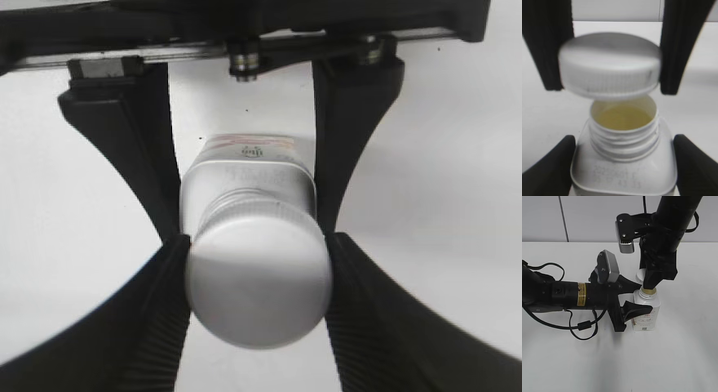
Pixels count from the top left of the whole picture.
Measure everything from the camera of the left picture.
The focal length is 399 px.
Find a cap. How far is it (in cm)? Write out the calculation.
Location: (257, 277)
Endpoints: (233, 343), (288, 204)
Span in pixels = √((288 − 233)² + (343 − 204)²) = 149 px
Physical span ≈ 4.0 cm
Distance from the camera = focal length × physical span / span in pixels = 399 × 4.0 / 149 = 10.7 cm
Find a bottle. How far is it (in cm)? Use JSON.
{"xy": [244, 172], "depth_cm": 16.0}
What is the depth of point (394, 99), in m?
0.126
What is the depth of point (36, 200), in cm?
25.5
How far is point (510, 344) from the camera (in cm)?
28.8
